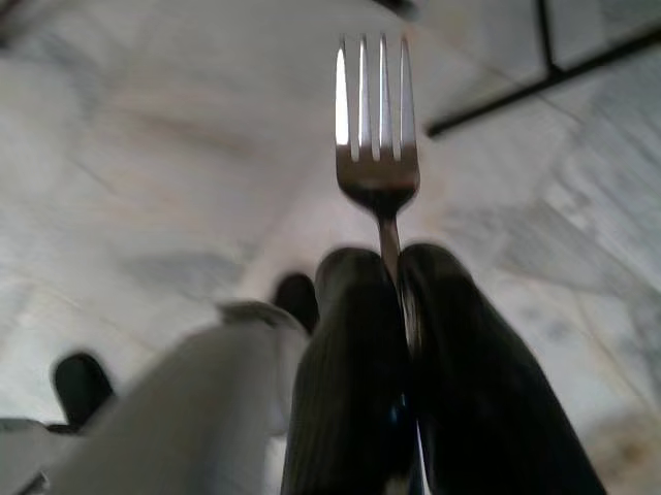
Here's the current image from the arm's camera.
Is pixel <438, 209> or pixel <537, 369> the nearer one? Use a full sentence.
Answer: In the depth comparison of pixel <438, 209> and pixel <537, 369>, the closer one is pixel <537, 369>.
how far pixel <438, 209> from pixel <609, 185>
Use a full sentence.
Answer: In the real scene, pixel <438, 209> and pixel <609, 185> are separated by 28.7cm, point to point.
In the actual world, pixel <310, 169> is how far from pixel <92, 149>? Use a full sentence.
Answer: Between pixel <310, 169> and pixel <92, 149>, the distance is 33.8cm.
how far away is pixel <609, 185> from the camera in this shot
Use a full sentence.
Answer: The camera sees pixel <609, 185> at a depth of 65.9cm.
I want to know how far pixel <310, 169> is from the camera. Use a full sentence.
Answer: The z-distance from the camera to pixel <310, 169> is 63.4cm.
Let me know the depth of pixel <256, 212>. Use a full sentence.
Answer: The camera sees pixel <256, 212> at a depth of 63.3cm.
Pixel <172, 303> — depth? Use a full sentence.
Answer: Seen from the camera, pixel <172, 303> lies at a depth of 63.4cm.
